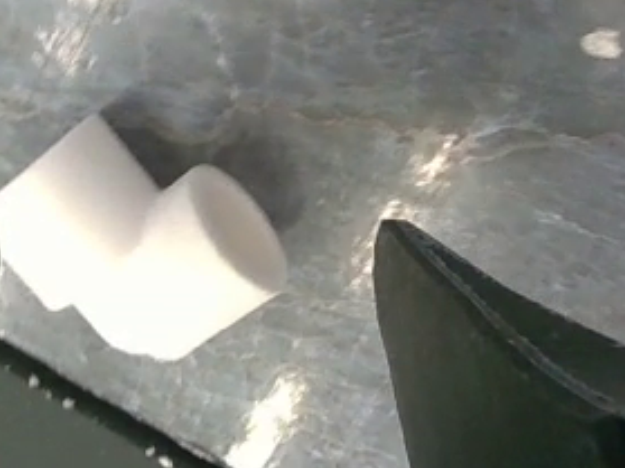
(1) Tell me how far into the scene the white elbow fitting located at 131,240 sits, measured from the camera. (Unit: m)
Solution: About 0.188 metres
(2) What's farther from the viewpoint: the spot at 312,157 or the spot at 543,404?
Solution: The spot at 312,157
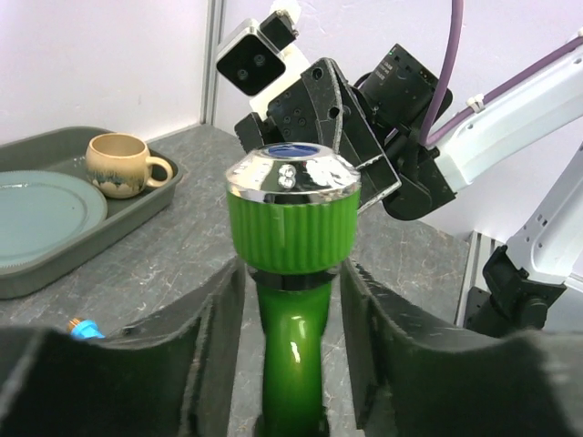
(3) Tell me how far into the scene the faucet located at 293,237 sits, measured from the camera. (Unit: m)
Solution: About 0.090 metres
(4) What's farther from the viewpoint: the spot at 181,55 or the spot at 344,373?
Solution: The spot at 181,55
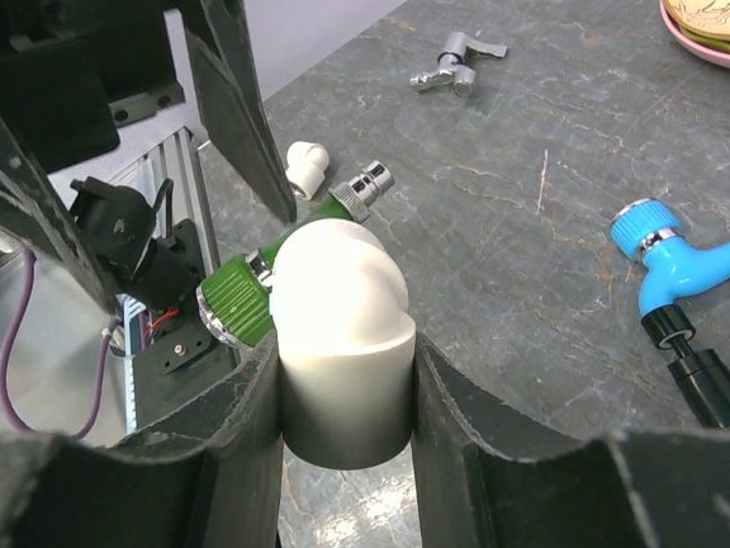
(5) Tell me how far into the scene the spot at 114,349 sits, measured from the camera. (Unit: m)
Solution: About 0.545 metres
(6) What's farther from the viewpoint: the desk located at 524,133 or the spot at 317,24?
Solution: The spot at 317,24
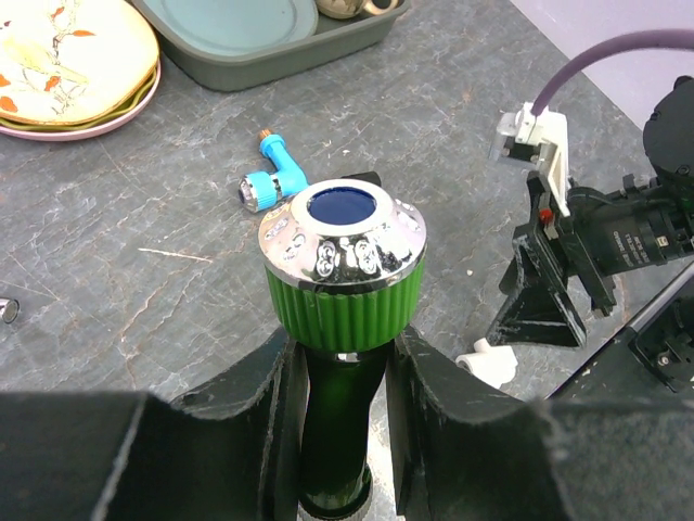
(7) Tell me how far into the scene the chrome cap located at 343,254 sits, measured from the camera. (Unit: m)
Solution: About 0.086 metres
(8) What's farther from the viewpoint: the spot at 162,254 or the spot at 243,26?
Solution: The spot at 243,26
